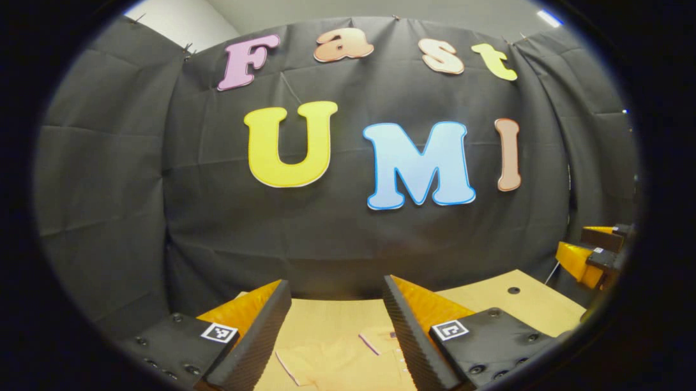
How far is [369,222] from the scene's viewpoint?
683 millimetres

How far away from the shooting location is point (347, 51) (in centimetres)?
77.0

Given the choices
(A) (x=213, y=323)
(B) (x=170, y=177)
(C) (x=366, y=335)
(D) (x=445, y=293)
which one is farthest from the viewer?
(B) (x=170, y=177)

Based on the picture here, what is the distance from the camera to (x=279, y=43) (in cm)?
76.7

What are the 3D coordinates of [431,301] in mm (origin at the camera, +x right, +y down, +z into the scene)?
(51, 73, 101)

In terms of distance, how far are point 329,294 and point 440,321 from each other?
2.352 feet

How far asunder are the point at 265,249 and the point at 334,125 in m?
0.584

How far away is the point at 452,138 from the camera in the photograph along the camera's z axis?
66.5 centimetres

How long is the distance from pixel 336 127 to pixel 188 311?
1340mm

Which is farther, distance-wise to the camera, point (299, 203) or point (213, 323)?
point (299, 203)

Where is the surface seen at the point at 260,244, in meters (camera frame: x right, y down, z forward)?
(-0.325, 0.214, 0.700)

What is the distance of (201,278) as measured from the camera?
718mm

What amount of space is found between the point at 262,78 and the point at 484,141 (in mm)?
1038

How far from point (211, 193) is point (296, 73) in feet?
2.374

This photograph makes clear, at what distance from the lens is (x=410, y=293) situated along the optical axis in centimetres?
11.5

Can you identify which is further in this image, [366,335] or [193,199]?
[193,199]

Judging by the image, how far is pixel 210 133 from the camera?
742 mm

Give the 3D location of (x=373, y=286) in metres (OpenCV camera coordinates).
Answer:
(0.100, 0.385, 0.687)

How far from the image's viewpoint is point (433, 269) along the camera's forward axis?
681 millimetres

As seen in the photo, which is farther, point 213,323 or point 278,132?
point 278,132

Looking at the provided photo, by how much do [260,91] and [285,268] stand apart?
0.867 meters

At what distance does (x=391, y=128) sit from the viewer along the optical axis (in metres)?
0.680

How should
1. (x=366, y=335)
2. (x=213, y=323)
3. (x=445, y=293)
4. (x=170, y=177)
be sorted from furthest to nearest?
(x=170, y=177) → (x=445, y=293) → (x=366, y=335) → (x=213, y=323)
